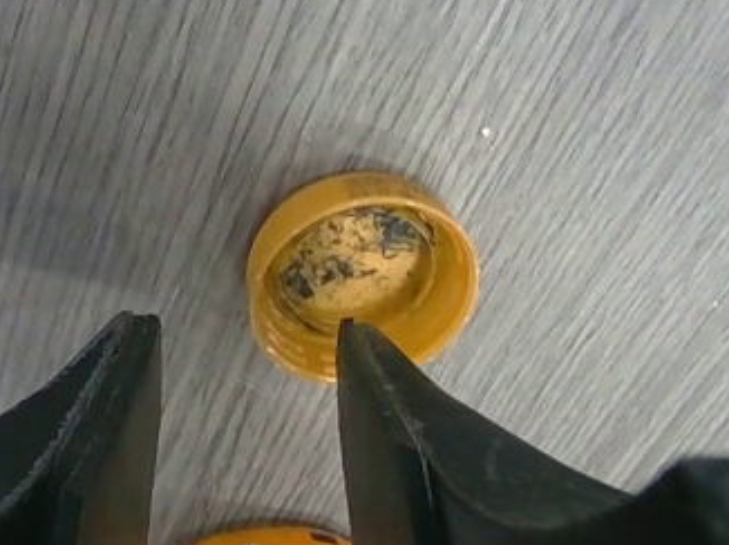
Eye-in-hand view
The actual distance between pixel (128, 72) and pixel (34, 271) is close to 41 mm.
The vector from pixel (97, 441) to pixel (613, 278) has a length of 119 mm.
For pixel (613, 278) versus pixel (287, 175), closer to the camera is pixel (287, 175).
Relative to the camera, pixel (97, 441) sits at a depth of 93 mm.
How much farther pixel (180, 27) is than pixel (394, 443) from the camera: 31 mm.
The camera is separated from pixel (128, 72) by 132 mm.
